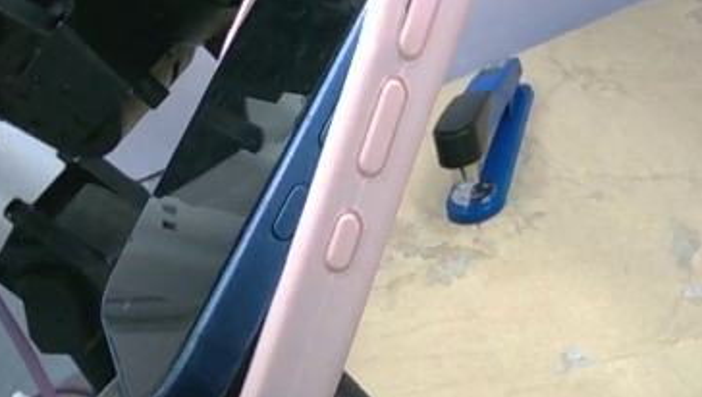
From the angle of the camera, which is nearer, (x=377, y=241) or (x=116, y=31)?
(x=377, y=241)

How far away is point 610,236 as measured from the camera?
0.483m

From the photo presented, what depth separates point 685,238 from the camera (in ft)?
1.519

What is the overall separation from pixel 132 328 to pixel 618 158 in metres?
0.461

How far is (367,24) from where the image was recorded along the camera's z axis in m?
0.098

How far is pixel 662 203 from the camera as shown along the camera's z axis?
1.613ft

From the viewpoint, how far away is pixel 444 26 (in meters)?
0.100

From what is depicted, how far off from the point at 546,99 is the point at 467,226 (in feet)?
0.476

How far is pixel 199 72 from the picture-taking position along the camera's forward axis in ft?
2.328

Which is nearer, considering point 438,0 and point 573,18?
point 438,0

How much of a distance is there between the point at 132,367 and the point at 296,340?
3.1cm

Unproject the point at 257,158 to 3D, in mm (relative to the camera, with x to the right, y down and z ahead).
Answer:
(-13, -5, 117)

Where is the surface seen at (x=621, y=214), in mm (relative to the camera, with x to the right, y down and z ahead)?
(150, 11, 496)

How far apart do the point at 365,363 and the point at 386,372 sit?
0.016 m

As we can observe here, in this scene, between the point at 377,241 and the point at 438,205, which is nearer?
the point at 377,241

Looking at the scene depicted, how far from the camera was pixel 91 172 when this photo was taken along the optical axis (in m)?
0.425

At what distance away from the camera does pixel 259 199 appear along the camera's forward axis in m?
0.105

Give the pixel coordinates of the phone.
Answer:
(228, 218)
